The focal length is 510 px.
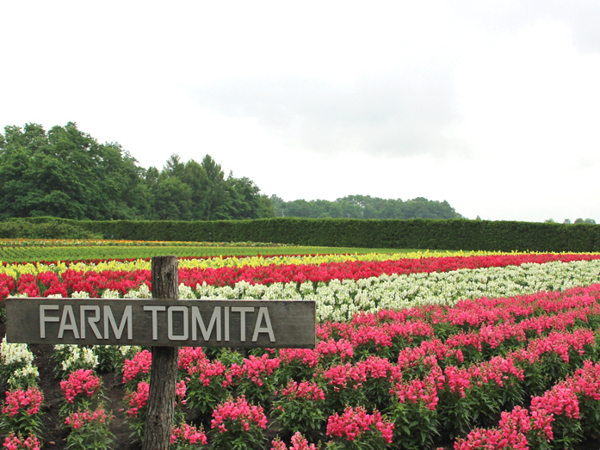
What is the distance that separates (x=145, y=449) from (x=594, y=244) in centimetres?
2617

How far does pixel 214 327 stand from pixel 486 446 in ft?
6.53

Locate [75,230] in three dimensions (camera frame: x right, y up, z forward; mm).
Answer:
(-15808, -366, 34895)

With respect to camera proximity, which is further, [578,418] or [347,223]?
[347,223]

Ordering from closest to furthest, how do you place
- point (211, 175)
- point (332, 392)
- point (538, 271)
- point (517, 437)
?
1. point (517, 437)
2. point (332, 392)
3. point (538, 271)
4. point (211, 175)

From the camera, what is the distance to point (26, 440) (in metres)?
3.39

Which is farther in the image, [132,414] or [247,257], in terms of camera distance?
[247,257]

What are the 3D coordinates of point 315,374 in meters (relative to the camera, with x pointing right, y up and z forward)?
(0.12, -1.19, 4.02)

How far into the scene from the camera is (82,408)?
3.83 meters

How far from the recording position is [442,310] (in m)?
6.53

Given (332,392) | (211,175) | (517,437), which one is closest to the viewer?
(517,437)

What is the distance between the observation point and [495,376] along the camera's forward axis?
4.03 meters

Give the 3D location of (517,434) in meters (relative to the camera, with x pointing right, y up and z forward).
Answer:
(1.41, -1.35, 3.33)

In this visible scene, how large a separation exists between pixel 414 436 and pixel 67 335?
253 cm

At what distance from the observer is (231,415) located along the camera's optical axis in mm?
3444

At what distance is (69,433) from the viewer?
12.6 feet

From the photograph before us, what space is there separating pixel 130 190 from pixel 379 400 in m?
57.6

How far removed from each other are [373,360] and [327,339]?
95cm

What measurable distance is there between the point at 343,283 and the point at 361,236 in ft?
66.5

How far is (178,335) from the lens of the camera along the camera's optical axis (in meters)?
2.36

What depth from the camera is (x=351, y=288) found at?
8458 millimetres

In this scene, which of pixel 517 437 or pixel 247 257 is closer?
pixel 517 437

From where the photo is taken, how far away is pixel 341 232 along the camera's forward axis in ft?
97.5
